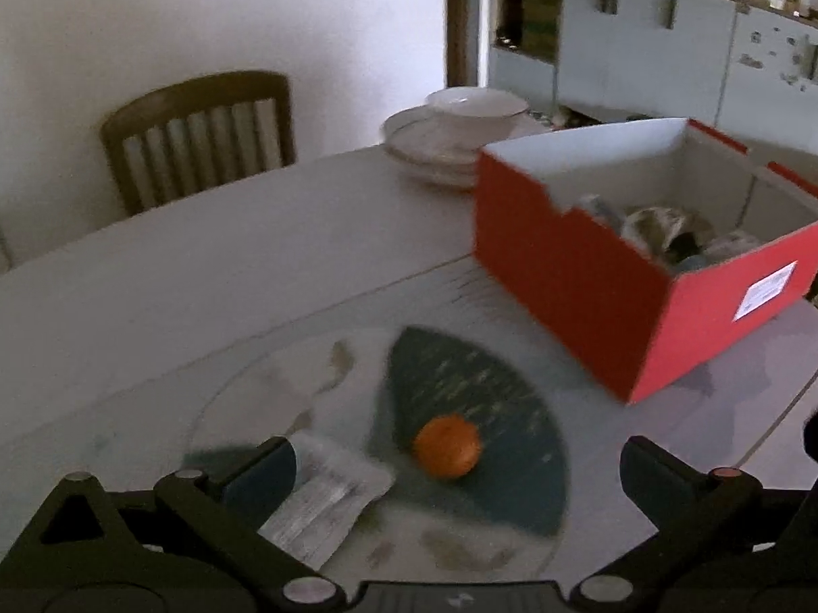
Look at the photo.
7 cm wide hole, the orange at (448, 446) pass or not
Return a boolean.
True
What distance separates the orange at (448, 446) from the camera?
Close to 28.4 cm.
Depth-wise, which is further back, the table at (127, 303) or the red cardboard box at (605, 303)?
The table is farther.
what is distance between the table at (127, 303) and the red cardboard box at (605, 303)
Just about 42.6 cm.
